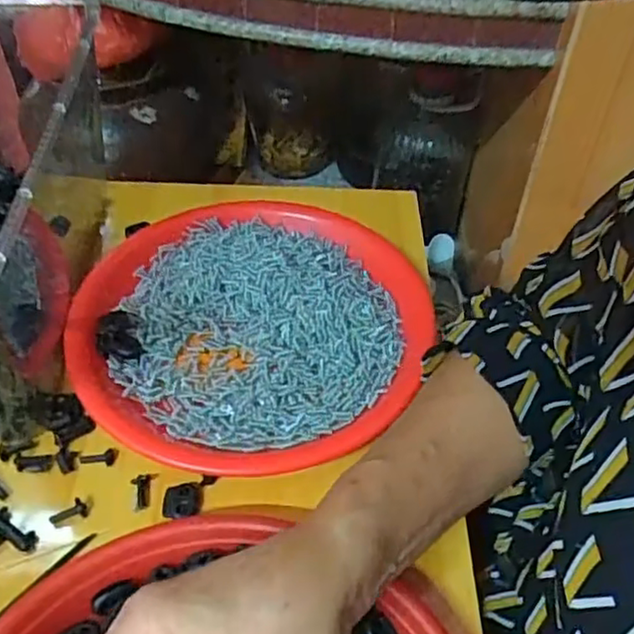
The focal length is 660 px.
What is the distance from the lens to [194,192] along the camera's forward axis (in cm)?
57.9

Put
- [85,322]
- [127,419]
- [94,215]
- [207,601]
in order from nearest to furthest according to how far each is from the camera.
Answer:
[207,601] → [127,419] → [85,322] → [94,215]

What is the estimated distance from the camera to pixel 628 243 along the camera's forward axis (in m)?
0.26

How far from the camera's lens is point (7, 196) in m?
0.49

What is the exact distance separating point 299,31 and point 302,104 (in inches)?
23.72

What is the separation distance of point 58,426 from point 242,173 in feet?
3.25

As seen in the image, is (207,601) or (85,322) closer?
(207,601)

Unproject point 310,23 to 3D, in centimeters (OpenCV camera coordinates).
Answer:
(-0.6, -30.5, 69.0)

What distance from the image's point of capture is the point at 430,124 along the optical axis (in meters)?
1.07

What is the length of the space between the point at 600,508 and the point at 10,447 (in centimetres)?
31.8

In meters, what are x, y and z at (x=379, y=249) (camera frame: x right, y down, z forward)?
(0.046, -0.050, 0.493)

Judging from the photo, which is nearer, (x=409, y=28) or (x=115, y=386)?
(x=115, y=386)

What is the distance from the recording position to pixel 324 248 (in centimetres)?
48.3

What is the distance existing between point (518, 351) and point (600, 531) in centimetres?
12.4

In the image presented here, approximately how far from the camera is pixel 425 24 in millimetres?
670

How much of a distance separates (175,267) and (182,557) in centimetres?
21.4

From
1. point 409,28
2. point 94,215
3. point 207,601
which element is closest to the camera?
point 207,601

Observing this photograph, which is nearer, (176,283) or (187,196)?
(176,283)

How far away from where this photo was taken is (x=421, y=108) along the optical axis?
1.05 meters

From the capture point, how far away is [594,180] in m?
0.76

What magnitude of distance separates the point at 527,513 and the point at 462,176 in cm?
85.3

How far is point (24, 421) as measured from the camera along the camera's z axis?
1.288 ft

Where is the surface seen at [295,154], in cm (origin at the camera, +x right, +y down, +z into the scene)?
(-4.4, -33.6, 137.3)
